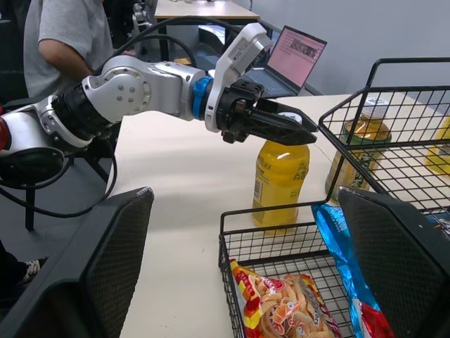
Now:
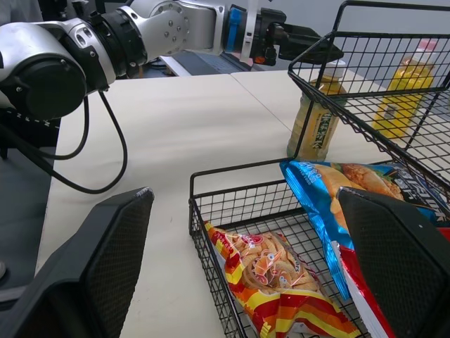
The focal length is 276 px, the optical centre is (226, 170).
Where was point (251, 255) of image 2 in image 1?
[270, 302]
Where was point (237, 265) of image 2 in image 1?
[256, 309]
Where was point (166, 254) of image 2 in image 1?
[195, 284]
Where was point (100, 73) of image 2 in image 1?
moved
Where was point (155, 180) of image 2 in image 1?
[193, 208]
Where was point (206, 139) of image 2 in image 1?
[245, 168]
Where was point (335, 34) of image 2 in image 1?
[369, 89]
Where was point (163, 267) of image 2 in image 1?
[191, 296]
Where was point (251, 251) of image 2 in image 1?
[271, 297]
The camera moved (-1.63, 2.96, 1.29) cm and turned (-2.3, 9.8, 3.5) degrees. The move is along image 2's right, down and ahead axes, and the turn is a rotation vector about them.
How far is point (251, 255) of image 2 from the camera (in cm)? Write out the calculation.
Match in image 1: (270, 302)
Lens distortion: small
Corrected for the turn = (270, 302) rotated by (2.3, -9.8, -3.5) degrees = (229, 285)
Parallax in y = 285 − 255 = 30 px
Pixels from centre = 285 − 170 = 115 px
Depth = (focal length × move down − pixels from centre × move ahead) ÷ parallax = (276 × 2.96 − 115 × 1.29) ÷ 30 = (816.96 − 148.35) ÷ 30 = 668.61 ÷ 30 = 22.3 cm
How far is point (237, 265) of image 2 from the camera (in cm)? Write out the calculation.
Match in image 1: (256, 309)
Lens distortion: small
Corrected for the turn = (256, 309) rotated by (2.3, -9.8, -3.5) degrees = (216, 294)
Parallax in y = 294 − 265 = 29 px
Pixels from centre = 294 − 170 = 124 px
Depth = (focal length × move down − pixels from centre × move ahead) ÷ parallax = (276 × 2.96 − 124 × 1.29) ÷ 29 = (816.96 − 159.96) ÷ 29 = 657 ÷ 29 = 22.7 cm
